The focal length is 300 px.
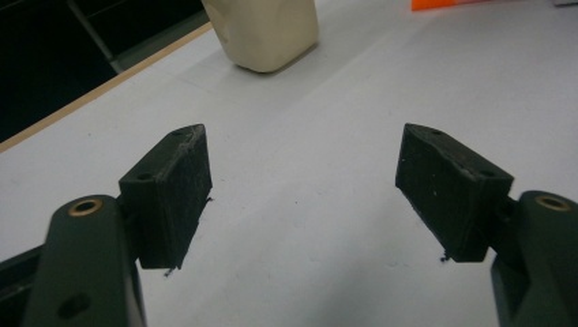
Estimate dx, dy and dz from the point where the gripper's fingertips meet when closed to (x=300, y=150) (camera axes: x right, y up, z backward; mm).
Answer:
(3, 4, -93)

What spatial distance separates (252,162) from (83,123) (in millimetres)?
232

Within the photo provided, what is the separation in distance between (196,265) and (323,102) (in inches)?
5.76

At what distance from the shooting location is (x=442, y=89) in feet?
0.677

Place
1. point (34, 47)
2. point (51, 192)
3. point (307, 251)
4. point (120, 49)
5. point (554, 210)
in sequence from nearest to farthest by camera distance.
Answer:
1. point (554, 210)
2. point (307, 251)
3. point (51, 192)
4. point (34, 47)
5. point (120, 49)

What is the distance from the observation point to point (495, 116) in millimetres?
177

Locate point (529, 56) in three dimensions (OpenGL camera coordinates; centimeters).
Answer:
(16.9, 7.6, -20.6)

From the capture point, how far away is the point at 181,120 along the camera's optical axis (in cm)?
26.9

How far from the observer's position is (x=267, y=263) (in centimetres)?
15.0

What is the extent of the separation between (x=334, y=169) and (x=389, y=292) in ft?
0.253

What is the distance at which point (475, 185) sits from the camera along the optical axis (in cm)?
7.3

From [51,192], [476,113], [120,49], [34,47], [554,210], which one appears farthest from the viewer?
[120,49]

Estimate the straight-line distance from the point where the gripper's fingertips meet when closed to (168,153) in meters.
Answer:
0.045

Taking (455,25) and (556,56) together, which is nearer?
(556,56)

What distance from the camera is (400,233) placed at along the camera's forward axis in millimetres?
142

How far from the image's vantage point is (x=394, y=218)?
0.149m

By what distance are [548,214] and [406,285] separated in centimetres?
7.3

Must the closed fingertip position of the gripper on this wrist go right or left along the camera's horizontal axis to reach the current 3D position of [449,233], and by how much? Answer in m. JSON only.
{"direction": "right", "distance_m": 0.041}

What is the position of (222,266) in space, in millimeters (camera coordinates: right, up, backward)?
(-35, -54, -156)

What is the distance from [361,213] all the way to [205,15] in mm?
1853

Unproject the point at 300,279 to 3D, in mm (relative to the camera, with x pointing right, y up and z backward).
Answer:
(5, -55, -140)

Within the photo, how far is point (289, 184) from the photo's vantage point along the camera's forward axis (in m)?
0.183

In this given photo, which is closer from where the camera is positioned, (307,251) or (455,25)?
(307,251)

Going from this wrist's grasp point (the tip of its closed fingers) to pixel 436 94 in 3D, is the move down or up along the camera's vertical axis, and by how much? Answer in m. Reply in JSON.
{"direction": "up", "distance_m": 0.043}

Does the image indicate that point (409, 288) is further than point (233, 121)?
No

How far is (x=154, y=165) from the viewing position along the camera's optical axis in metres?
0.080

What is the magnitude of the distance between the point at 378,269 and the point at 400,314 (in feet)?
0.066
